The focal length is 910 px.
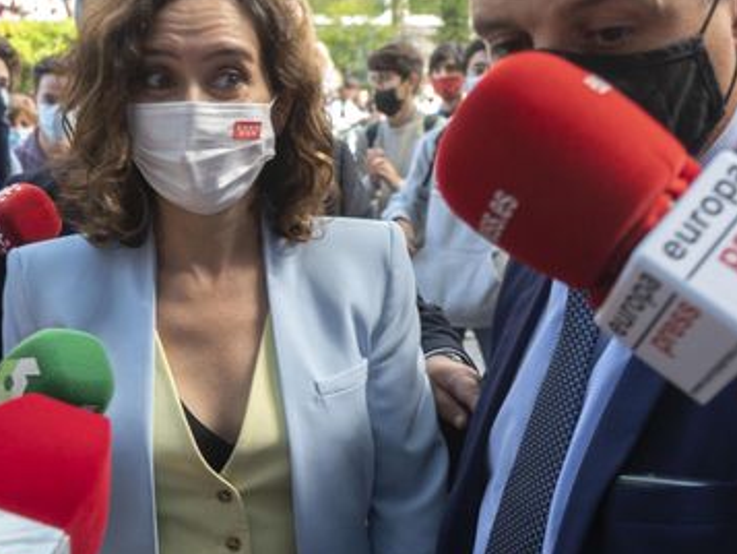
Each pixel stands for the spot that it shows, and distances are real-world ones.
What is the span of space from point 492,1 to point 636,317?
776mm

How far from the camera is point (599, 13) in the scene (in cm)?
137

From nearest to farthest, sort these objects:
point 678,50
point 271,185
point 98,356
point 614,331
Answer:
point 614,331, point 98,356, point 678,50, point 271,185

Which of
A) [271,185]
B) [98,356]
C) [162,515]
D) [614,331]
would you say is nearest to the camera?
[614,331]

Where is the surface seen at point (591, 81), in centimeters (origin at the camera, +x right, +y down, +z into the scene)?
(21, -19, 96)

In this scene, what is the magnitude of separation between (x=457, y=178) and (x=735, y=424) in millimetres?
479

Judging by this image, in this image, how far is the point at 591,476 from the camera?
126 cm

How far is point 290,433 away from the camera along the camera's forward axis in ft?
5.69

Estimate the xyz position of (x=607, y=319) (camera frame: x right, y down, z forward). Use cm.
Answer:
(20, 4, 81)

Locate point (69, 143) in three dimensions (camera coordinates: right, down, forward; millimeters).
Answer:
(-678, -301, 2010)

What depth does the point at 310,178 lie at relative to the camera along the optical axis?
2.02 metres

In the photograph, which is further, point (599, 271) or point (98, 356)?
point (98, 356)

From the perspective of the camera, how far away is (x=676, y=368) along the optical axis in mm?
776

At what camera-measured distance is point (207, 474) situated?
5.50ft

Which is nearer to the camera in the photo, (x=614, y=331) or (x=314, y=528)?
(x=614, y=331)

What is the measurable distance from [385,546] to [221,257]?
70 centimetres

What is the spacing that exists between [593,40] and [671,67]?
113 mm

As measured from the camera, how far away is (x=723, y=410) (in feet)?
3.93

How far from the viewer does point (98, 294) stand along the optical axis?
180cm

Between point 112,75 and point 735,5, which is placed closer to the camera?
point 735,5

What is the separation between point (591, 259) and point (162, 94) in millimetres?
1222

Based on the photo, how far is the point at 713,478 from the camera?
1200mm

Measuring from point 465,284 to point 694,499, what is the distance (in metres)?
3.29
